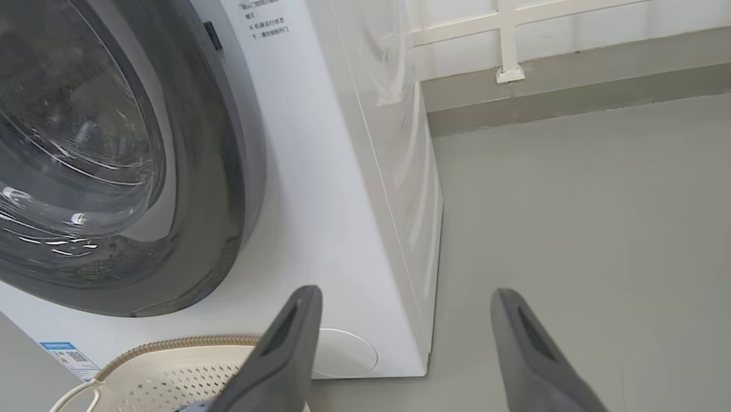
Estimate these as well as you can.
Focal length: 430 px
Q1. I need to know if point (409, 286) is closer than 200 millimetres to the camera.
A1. No.

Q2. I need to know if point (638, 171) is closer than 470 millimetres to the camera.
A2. No.

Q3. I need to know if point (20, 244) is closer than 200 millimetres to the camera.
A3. No.

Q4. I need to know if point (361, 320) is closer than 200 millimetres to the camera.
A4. No.

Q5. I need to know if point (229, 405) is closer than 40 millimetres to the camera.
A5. No.

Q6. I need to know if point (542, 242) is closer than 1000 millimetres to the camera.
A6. Yes.

